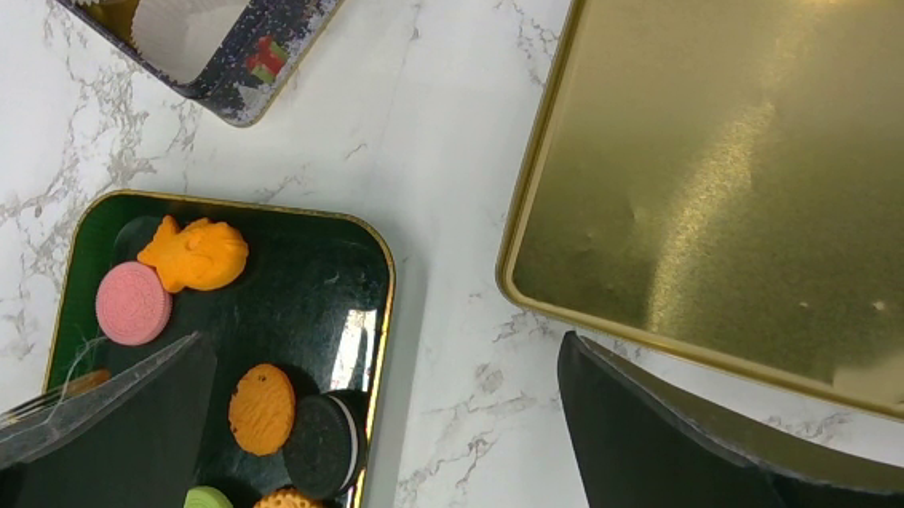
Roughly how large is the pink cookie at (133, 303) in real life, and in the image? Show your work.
True span ~ 4.3 cm
Edge pixels: (133, 262), (133, 344)
Apparent span = 344 - 262 = 82 px
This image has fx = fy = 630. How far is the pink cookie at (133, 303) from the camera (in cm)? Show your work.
Distance from the camera = focal length * true span / apparent span = 630 * 4.3 / 82 = 33.0 cm
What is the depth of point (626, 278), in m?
0.265
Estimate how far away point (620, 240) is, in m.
0.268
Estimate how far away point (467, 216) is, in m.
0.295
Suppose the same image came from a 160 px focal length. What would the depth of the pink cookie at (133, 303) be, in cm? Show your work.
Distance from the camera = focal length * true span / apparent span = 160 * 4.3 / 82 = 8.4 cm
